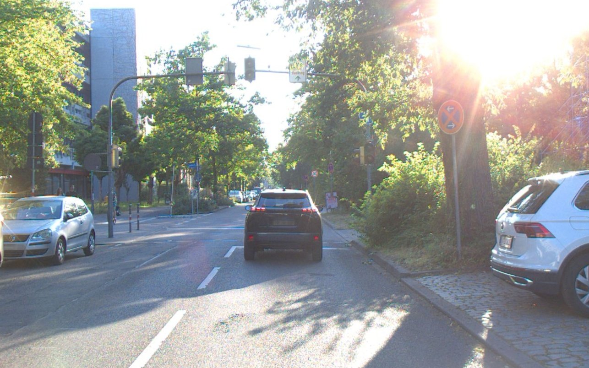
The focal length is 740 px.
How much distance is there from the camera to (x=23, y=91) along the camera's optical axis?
919 inches

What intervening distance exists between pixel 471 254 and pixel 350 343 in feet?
21.5

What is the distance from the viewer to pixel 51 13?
23228 mm

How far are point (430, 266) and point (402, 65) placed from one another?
3.89m

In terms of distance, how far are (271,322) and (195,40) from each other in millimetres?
50856

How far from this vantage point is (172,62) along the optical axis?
2163 inches

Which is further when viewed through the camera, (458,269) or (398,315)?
(458,269)

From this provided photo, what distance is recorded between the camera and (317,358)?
7.04 metres

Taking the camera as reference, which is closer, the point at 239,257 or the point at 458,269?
the point at 458,269

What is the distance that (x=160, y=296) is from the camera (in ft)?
36.2

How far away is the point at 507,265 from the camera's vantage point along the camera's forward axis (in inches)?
358

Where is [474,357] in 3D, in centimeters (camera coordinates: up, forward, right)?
(-160, 714, 174)

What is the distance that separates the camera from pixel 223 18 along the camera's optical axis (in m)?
14.2

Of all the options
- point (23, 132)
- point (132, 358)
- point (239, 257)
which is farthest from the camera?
point (23, 132)

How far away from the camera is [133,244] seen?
22.8m

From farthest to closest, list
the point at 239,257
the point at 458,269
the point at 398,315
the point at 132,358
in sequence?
the point at 239,257 → the point at 458,269 → the point at 398,315 → the point at 132,358

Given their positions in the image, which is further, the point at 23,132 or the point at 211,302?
the point at 23,132

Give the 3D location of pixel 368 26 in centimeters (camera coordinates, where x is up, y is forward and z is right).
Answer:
(277, 1369, 138)

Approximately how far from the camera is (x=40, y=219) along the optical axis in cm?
1798

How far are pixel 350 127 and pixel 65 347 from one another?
3157 cm

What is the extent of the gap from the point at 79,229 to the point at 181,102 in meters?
38.4

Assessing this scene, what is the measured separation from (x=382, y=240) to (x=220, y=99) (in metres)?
41.7

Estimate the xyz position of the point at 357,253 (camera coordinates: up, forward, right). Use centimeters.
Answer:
(-174, 1936, 166)
